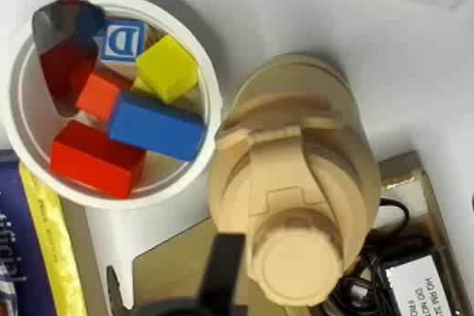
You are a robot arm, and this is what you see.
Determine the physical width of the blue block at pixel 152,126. about 3.3 centimetres
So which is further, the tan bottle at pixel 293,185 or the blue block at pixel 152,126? the blue block
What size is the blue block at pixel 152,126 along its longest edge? about 6.4 centimetres
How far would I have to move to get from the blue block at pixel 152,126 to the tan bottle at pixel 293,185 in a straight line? about 19.9 centimetres
